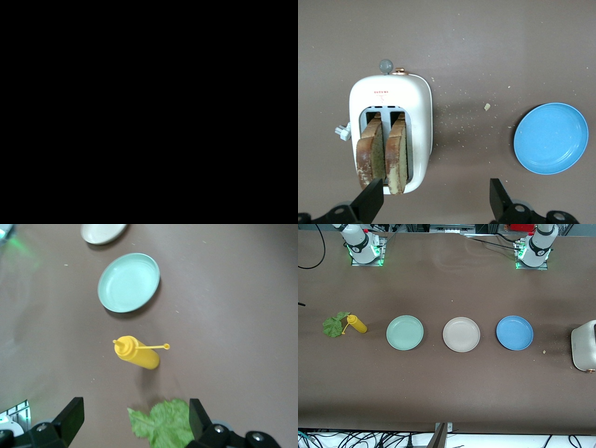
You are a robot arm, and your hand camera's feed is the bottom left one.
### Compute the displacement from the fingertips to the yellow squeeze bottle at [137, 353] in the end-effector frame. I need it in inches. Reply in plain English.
0.4 inches left, 0.3 inches up and 7.0 inches forward, gripper frame.

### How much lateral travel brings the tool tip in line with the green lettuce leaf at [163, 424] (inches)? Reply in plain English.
Roughly 1.6 inches right.

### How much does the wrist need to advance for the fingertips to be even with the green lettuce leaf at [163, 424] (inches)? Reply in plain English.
Approximately 8.5 inches.

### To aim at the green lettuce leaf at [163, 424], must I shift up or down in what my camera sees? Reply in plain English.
Down, in the image.

